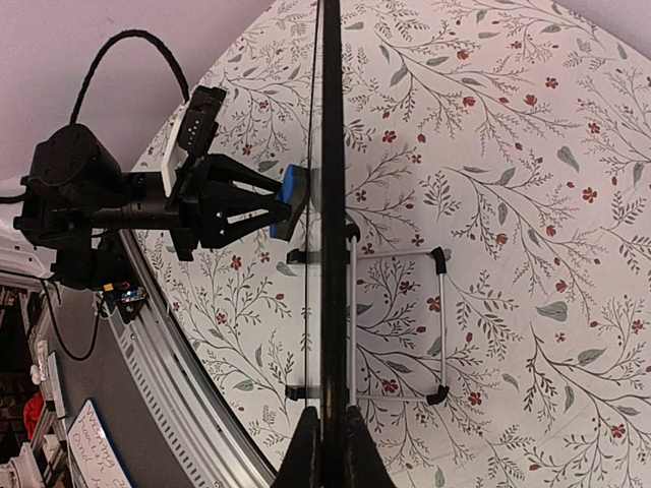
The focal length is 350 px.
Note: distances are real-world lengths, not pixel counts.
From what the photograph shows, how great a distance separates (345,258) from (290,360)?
1.099 ft

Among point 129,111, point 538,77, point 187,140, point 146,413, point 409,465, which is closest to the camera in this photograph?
point 187,140

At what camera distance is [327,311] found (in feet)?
0.251

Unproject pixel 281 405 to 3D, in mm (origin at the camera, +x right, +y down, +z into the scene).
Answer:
(-54, 192, 376)

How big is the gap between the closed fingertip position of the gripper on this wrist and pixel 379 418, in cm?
27.4

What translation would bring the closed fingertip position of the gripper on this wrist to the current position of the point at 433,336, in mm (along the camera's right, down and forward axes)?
(104, 41, 232)

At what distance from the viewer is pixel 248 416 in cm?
38.9

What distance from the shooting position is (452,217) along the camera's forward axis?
1.122 feet

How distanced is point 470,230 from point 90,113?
26.26 inches

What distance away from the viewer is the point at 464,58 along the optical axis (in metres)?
0.370

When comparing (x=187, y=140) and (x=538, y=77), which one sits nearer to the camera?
(x=187, y=140)

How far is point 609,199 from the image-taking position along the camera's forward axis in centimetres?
27.2

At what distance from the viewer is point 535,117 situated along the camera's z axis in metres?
0.321

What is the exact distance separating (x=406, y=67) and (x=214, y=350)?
44.8cm

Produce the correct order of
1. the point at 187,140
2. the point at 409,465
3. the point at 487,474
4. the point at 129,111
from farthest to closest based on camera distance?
the point at 129,111, the point at 409,465, the point at 487,474, the point at 187,140

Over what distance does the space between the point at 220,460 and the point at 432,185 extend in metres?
0.441

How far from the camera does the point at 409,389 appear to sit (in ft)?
1.060

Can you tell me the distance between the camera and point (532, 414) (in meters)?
0.267

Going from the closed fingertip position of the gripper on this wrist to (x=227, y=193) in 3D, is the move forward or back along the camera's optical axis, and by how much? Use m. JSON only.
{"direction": "forward", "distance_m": 0.190}

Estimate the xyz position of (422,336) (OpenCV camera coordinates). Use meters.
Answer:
(0.095, 0.094, 0.330)

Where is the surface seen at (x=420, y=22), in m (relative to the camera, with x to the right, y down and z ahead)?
(0.130, -0.307, 0.406)

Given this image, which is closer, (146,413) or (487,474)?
(487,474)

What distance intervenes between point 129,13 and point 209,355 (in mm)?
575

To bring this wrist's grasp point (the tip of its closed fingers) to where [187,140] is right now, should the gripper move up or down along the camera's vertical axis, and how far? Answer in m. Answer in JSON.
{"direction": "up", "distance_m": 0.131}

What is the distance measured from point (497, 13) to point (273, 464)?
654 millimetres

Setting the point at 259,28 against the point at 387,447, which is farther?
the point at 259,28

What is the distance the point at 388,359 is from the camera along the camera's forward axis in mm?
339
